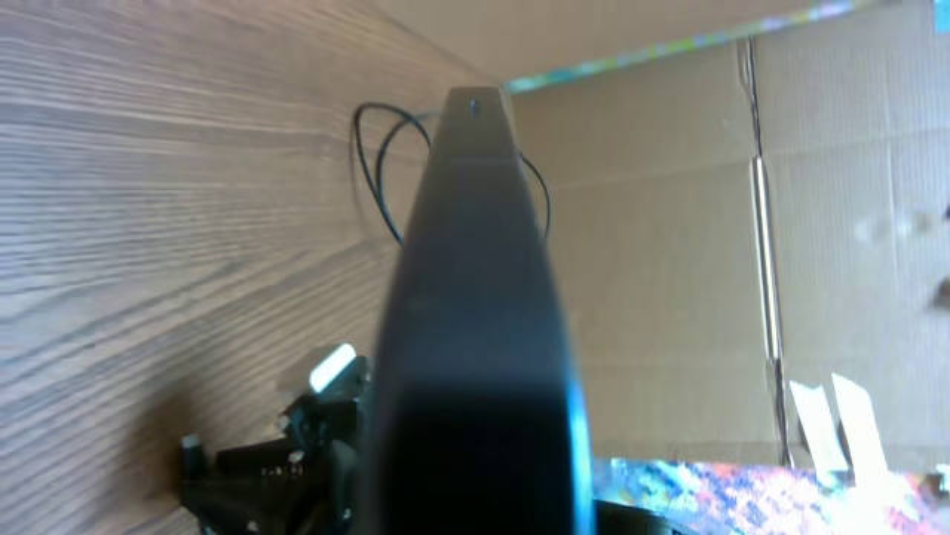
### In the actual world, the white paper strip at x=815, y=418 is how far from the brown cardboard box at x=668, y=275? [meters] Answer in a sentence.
The vector from the white paper strip at x=815, y=418 to the brown cardboard box at x=668, y=275 has a length of 0.379 m.

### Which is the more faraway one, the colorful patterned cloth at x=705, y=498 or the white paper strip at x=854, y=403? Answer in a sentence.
Between the colorful patterned cloth at x=705, y=498 and the white paper strip at x=854, y=403, the object deeper in the scene is the colorful patterned cloth.

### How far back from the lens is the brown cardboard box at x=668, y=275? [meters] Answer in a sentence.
The estimated depth of the brown cardboard box at x=668, y=275 from the camera is 0.967 m.

